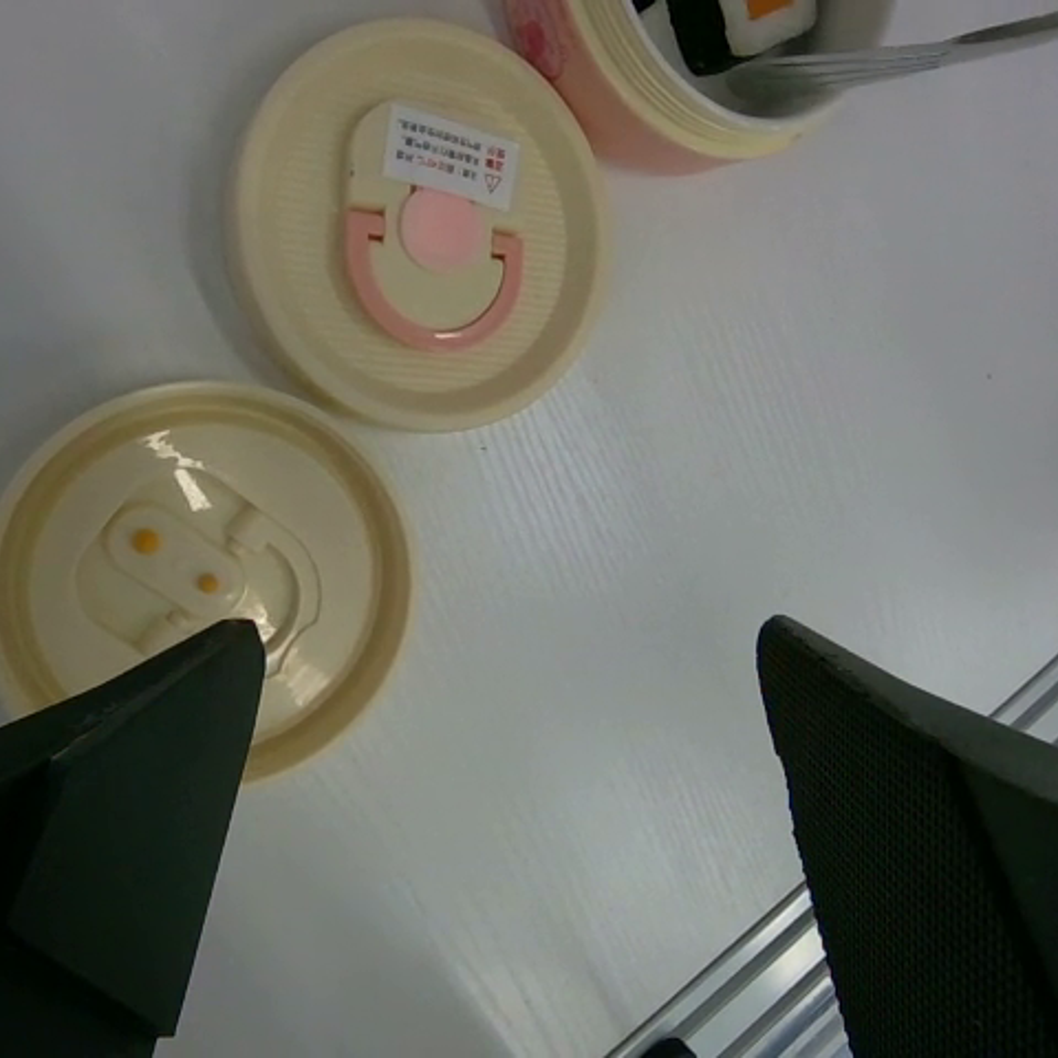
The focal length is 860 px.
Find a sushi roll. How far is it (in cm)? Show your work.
Pixel: (721, 34)
Edges: (675, 37), (799, 37)
Size in pixels = 799 − 675 = 124 px
Actual size ≈ 3.9 cm
Distance from the camera = focal length × actual size ÷ size in pixels = 860 × 3.9 ÷ 124 = 27.0 cm
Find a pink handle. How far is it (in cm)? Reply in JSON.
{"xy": [364, 225], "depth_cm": 23.9}
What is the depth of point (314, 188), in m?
0.234
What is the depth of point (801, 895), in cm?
37.7
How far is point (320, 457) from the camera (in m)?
0.251
